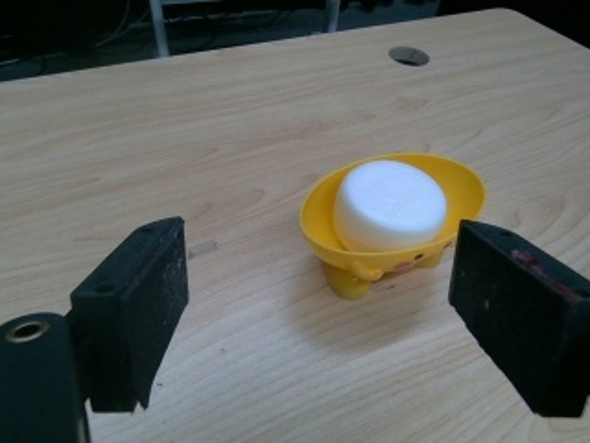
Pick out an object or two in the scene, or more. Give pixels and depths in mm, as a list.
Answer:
- bowl [461, 194]: 267 mm
- white block [388, 205]: 230 mm

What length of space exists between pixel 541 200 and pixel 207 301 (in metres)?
0.28

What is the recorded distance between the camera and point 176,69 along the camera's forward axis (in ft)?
1.42

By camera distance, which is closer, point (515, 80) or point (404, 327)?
point (404, 327)

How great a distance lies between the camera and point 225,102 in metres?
0.40

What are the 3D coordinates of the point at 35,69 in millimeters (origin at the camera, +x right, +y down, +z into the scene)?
(-1025, -602, 1536)

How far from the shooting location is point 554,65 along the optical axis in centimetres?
50.5

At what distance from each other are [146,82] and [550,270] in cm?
41.9

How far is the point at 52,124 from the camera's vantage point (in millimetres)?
352

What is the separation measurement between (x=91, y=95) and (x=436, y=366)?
38.3cm

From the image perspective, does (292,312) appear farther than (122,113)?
No

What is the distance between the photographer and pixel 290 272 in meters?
0.27

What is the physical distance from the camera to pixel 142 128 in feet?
1.18

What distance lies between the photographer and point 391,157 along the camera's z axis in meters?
0.27

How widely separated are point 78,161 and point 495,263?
0.33 metres

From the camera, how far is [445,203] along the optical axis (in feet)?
0.78

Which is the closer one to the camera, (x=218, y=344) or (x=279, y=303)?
(x=218, y=344)

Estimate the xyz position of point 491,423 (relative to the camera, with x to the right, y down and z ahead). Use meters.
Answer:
(0.106, 0.109, 0.218)
